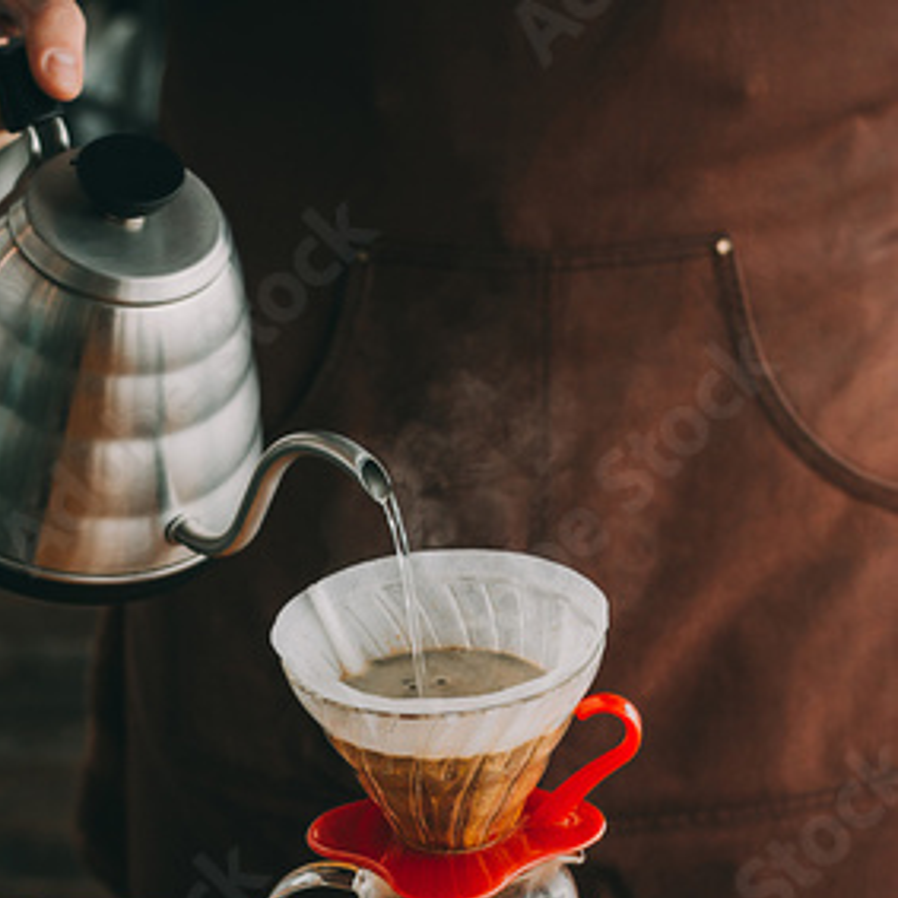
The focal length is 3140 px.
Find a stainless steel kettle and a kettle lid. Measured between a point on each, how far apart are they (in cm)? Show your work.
Stainless steel kettle: at (93, 379), depth: about 117.0 cm
Kettle lid: at (122, 223), depth: about 116.2 cm
Offset across the image: about 5.8 cm
Depth offset = 117.0 - 116.2 = 0.8 cm
Distance = sqrt(offset across the image^2 + depth offset^2) = sqrt(5.8^2 + 0.8^2) = 5.9 cm
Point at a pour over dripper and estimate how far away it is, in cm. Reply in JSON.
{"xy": [445, 737], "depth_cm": 111.8}
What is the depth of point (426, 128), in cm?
140.1
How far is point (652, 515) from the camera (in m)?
1.47
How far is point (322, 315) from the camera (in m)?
1.46
